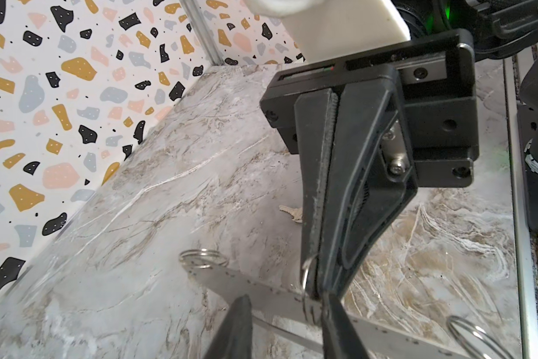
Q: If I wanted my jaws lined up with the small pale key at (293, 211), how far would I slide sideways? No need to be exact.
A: 7 millimeters to the right or so.
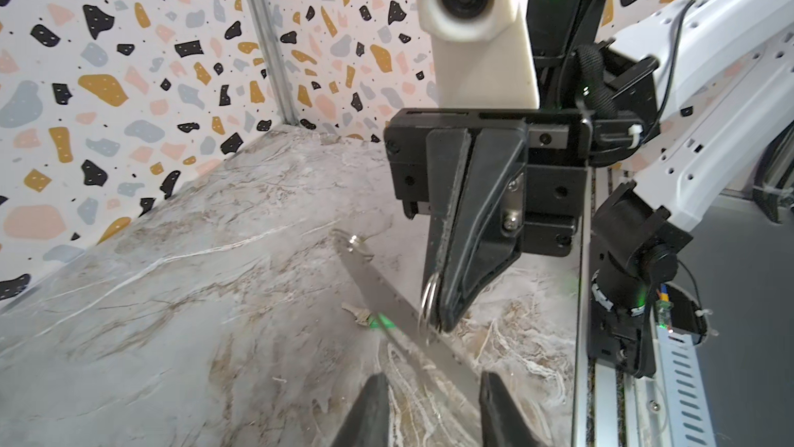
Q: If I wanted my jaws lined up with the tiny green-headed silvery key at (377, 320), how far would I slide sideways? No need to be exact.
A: 76 millimeters to the left or so.
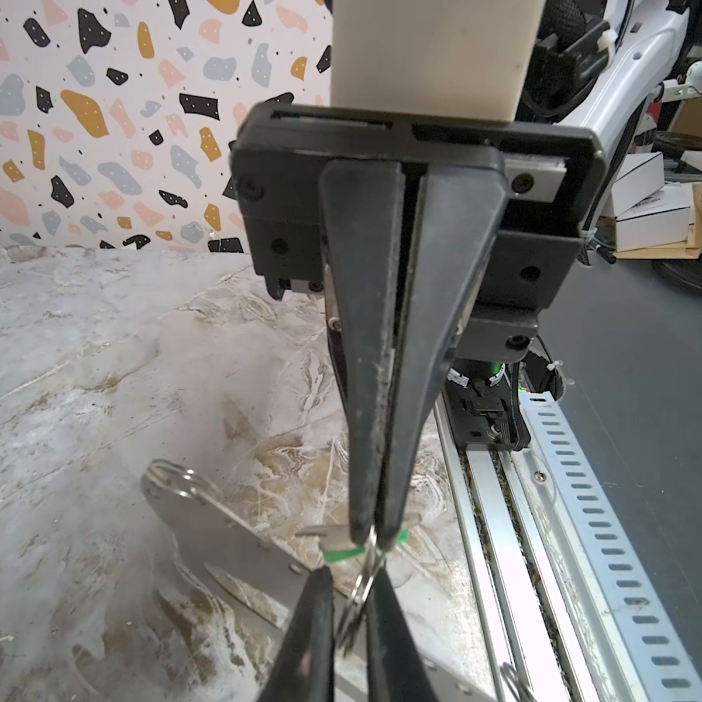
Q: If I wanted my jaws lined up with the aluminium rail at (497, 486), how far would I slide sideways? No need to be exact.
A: 126 millimeters to the right or so.
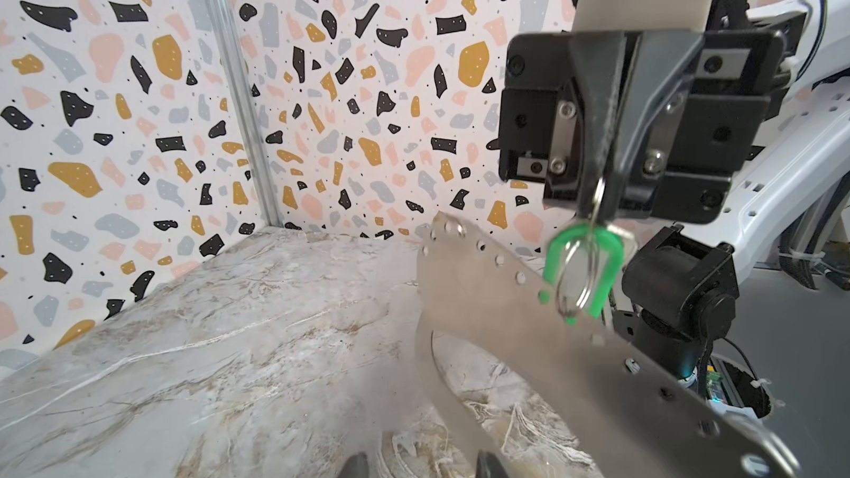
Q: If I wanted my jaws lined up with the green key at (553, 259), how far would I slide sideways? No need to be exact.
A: 39 millimeters to the right or so.
